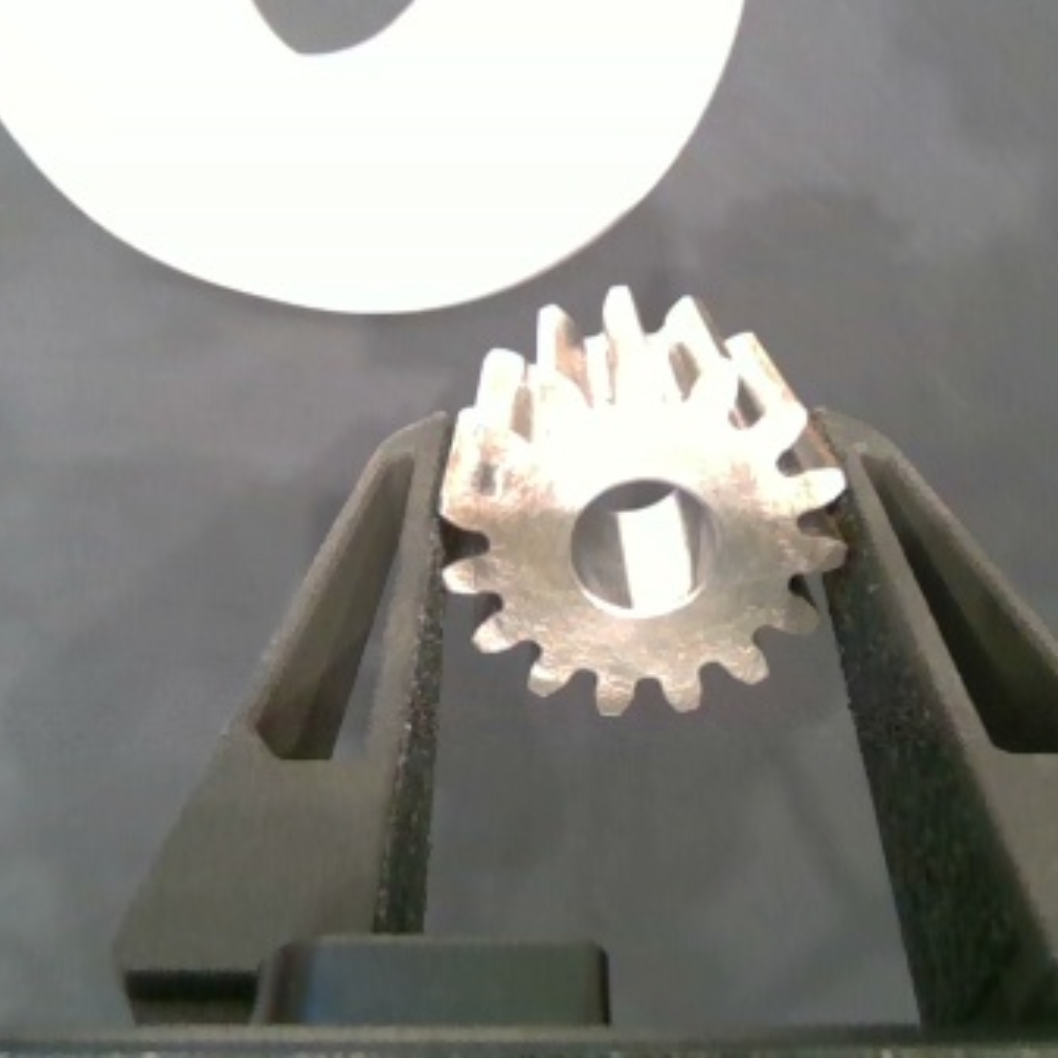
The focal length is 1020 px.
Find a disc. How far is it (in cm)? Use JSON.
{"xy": [111, 117], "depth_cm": 18.9}
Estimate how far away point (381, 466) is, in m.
0.107
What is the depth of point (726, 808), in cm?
22.1
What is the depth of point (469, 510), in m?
0.102
